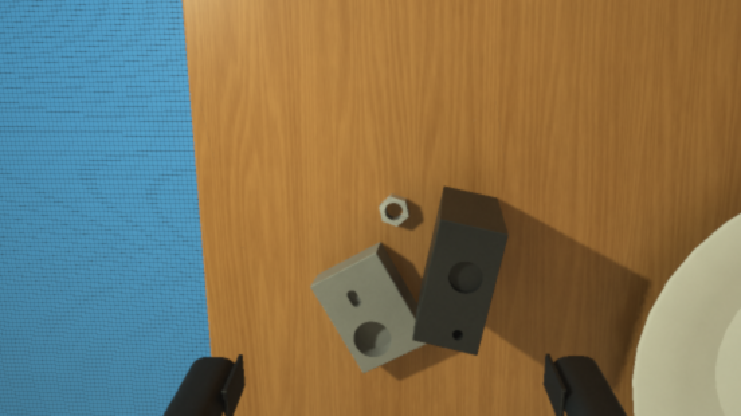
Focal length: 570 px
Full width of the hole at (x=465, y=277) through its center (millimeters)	16
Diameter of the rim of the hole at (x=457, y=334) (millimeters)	5
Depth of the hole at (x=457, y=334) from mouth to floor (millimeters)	5
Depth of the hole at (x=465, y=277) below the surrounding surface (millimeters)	4
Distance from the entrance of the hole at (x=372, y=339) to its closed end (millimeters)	12
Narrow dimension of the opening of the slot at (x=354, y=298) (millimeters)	6
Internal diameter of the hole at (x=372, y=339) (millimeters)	23
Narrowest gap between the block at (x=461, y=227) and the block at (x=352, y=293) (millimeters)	9
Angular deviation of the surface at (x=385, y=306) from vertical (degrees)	90
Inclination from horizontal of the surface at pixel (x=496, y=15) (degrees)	0
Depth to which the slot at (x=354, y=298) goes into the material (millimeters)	5
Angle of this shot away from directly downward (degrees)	17
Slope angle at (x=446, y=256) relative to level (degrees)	0
